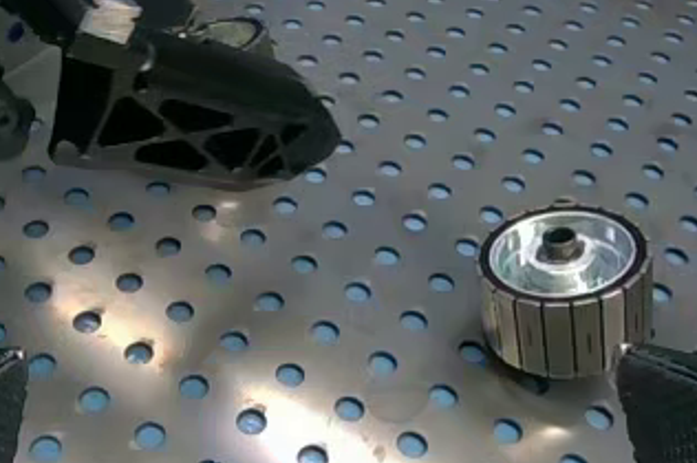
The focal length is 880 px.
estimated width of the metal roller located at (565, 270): 0.04 m.
